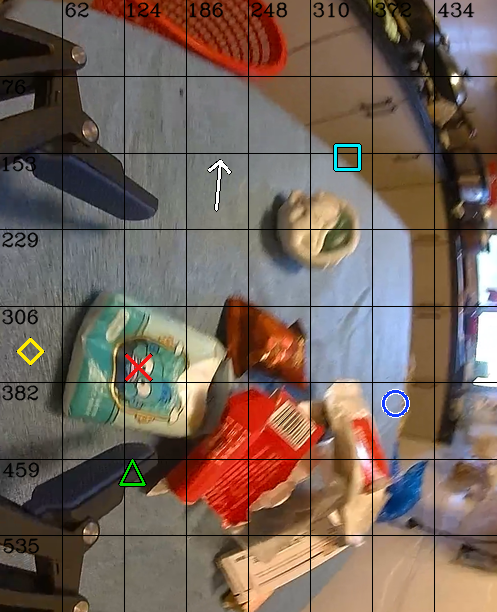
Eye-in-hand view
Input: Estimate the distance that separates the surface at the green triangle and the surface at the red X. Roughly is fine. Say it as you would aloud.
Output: Forty-eight millimetres.
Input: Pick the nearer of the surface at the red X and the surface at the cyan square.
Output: The surface at the red X.
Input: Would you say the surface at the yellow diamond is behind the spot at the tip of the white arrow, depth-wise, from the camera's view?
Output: No.
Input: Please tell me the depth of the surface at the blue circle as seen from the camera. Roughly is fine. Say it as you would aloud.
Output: Five hundred twenty-nine millimetres.
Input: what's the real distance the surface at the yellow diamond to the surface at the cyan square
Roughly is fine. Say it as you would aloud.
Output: One thousand five hundred twenty-nine millimetres.
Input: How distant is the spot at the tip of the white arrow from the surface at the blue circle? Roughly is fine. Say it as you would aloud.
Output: Five hundred forty-six millimetres.
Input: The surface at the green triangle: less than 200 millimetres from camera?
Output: Yes.
